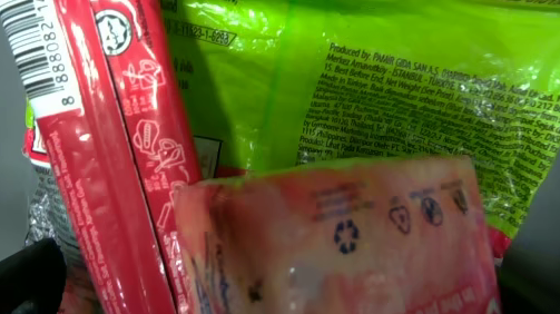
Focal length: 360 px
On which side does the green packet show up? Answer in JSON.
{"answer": "right"}
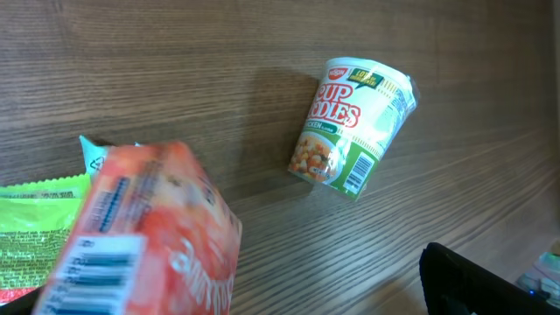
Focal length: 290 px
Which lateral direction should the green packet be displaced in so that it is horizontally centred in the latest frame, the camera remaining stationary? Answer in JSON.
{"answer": "right"}
